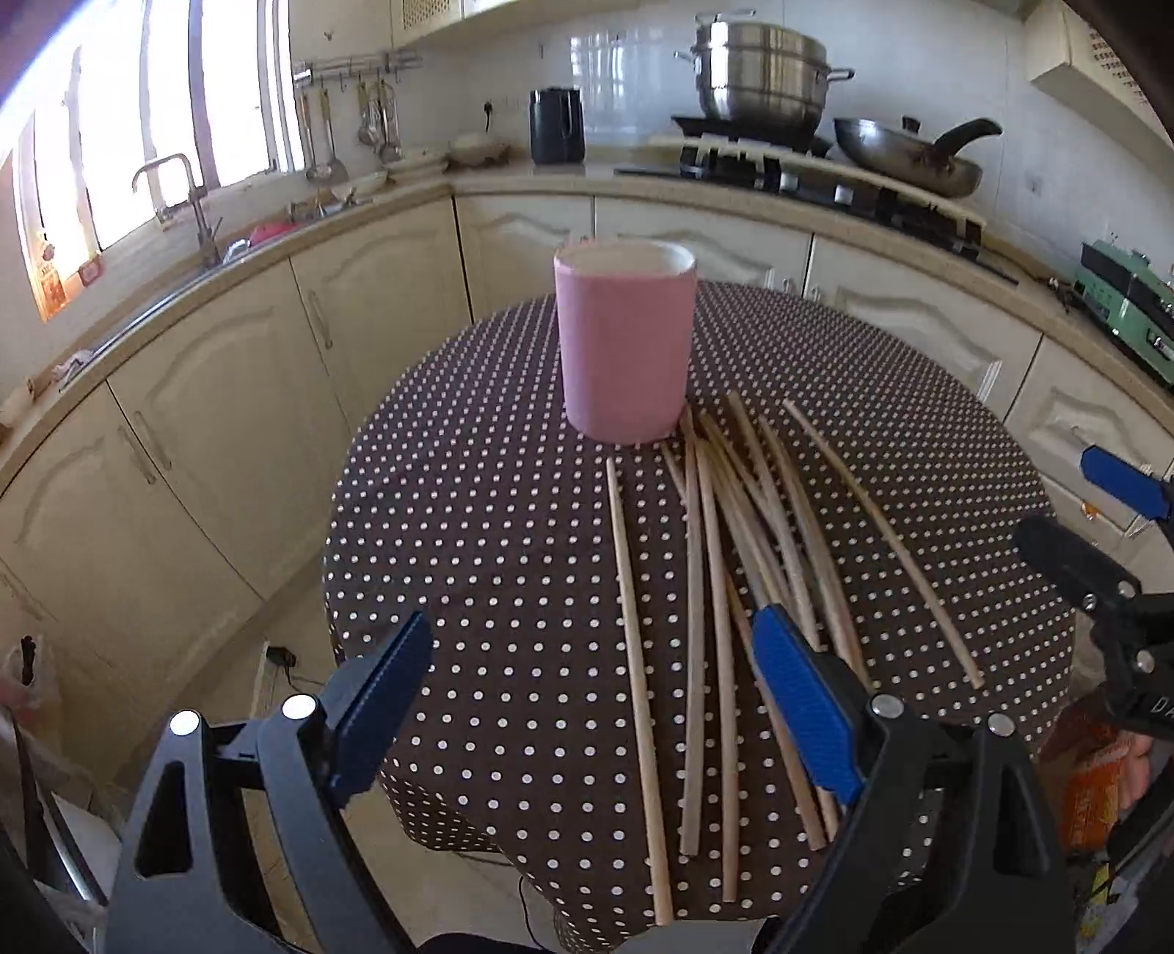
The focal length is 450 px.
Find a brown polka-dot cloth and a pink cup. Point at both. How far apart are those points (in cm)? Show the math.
Brown polka-dot cloth: pixel (478, 514), depth: about 24.4 cm
Pink cup: pixel (624, 340), depth: about 24.3 cm
Offset in the image plane: about 12.7 cm
Depth offset = 24.4 - 24.3 = 0.1 cm
Total distance = sqrt(offset in the image plane^2 + depth offset^2) = sqrt(12.7^2 + 0.1^2) = 12.7 cm
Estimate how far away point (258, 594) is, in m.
0.807
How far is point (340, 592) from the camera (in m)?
0.207
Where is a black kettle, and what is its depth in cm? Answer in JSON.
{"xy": [557, 124], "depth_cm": 82.0}
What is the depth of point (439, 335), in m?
1.000
